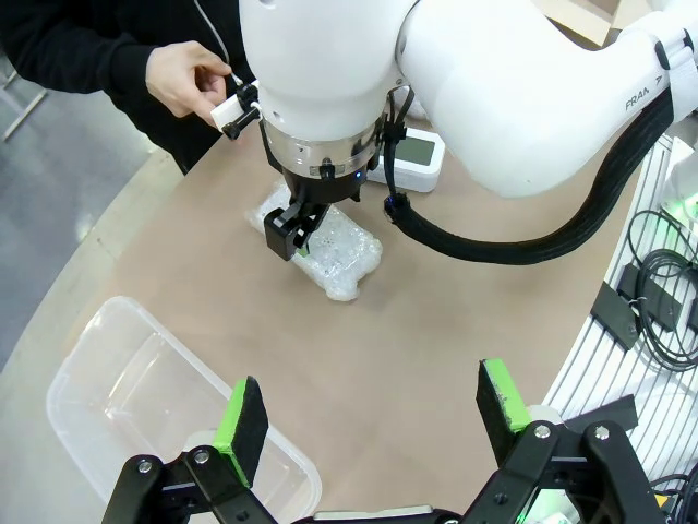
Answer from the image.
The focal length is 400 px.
Question: Say the depth of the surface at x=436, y=25.
Answer: 16.6 cm

Question: camera to the surface at x=513, y=71 distance pls
Answer: 15.4 cm

Question: What's the z-distance of the surface at x=39, y=381 from the camera?
Answer: 139.7 cm

Question: More than 300 cm between the camera and the surface at x=31, y=425? Write 1 for yes and 0 for no.
Answer: 0

Question: Could you check if the surface at x=358, y=456 is closer to the camera than 30 cm? Write 1 for yes and 0 for no.
Answer: 0

